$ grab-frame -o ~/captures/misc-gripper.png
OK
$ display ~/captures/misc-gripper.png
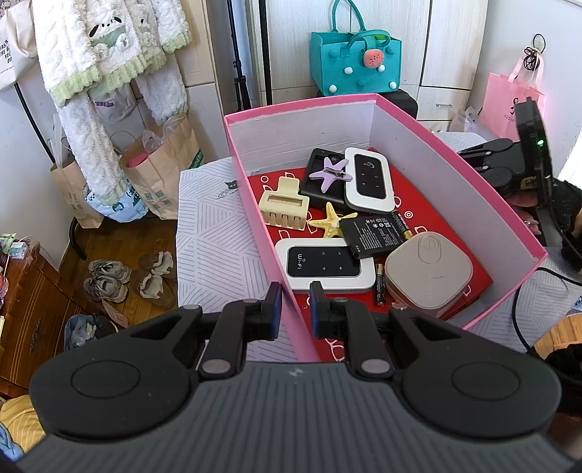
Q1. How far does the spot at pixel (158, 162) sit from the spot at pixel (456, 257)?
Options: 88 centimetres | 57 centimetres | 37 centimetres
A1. 88 centimetres

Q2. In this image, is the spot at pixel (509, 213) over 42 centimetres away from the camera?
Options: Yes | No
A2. No

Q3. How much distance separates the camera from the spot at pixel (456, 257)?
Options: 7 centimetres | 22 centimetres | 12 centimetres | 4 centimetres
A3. 22 centimetres

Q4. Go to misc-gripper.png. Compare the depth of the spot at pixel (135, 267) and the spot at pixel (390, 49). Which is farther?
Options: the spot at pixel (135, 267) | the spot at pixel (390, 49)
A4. the spot at pixel (135, 267)

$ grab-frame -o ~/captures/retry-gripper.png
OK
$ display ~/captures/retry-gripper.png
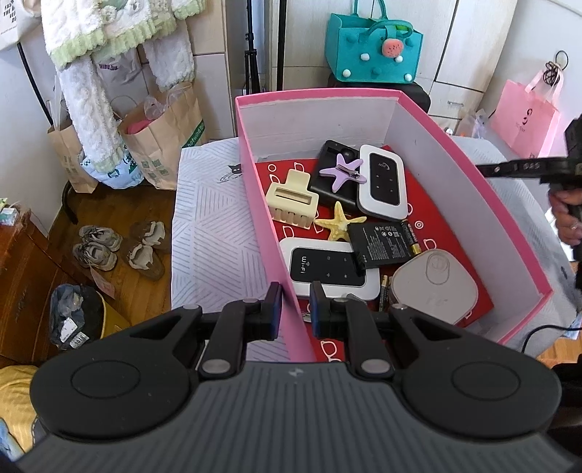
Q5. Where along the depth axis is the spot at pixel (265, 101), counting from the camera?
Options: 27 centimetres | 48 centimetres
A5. 27 centimetres

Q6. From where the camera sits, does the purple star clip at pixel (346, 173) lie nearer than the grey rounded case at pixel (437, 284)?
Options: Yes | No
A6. No

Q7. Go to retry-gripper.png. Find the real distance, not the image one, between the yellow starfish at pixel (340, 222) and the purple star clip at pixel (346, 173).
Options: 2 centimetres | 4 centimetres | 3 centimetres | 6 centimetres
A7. 6 centimetres

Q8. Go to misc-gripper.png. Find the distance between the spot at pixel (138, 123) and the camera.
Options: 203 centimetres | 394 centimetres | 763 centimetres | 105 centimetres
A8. 105 centimetres

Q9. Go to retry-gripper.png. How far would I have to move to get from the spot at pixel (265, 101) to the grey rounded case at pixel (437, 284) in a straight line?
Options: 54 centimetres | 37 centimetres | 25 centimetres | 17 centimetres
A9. 25 centimetres

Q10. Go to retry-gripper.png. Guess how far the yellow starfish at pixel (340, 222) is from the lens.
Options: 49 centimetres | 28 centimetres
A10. 28 centimetres

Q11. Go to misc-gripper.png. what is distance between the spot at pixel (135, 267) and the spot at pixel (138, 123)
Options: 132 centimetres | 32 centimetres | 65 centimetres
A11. 65 centimetres

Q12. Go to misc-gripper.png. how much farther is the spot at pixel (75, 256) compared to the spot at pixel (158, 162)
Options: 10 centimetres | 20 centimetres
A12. 20 centimetres

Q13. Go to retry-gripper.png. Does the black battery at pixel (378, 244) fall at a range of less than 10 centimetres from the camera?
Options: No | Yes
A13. No

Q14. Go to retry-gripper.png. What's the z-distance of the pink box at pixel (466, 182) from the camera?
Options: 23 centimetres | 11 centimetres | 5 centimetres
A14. 23 centimetres

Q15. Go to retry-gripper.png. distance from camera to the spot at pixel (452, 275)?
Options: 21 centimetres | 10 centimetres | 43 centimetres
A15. 21 centimetres

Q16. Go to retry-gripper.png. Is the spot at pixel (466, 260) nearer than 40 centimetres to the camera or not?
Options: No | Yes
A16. Yes

